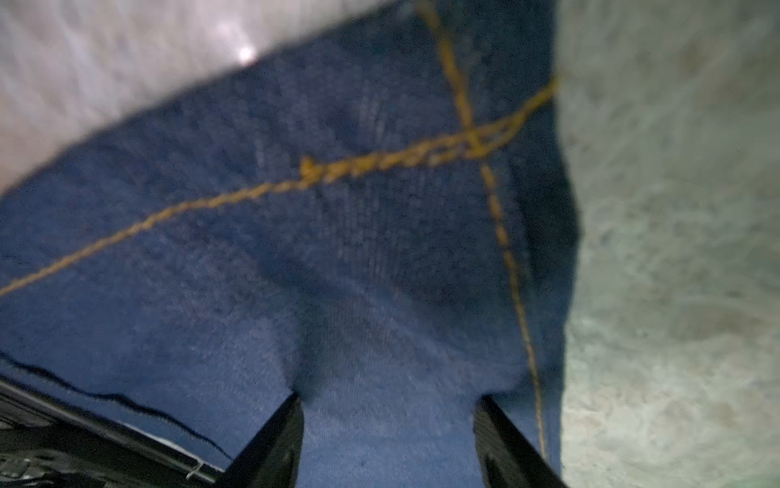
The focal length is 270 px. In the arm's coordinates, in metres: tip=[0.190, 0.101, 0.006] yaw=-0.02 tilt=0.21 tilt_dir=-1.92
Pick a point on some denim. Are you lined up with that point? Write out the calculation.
Denim: pixel (220, 326)
Going straight down, the gripper lands at: (382, 399)
Gap right in the picture: about -0.047 m
Gap up in the picture: about 0.034 m
Picture right, in the arm's axes = (cos(yaw), sin(yaw)) = (cos(-0.02), sin(-0.02)) = (1.000, -0.020)
Picture up, in the arm's axes = (-sin(yaw), cos(yaw)) = (0.020, 1.000)
Move = gap right * picture right + gap up * picture up = -0.047 * (1.000, -0.020) + 0.034 * (0.020, 1.000) = (-0.046, 0.035) m
Target = tip + move = (0.190, 0.101) + (-0.046, 0.035) = (0.144, 0.136) m
Length of the move = sqrt((-0.046)^2 + 0.035^2) = 0.058 m
Lined up (within 0.02 m)? 0.058 >= 0.02, so no
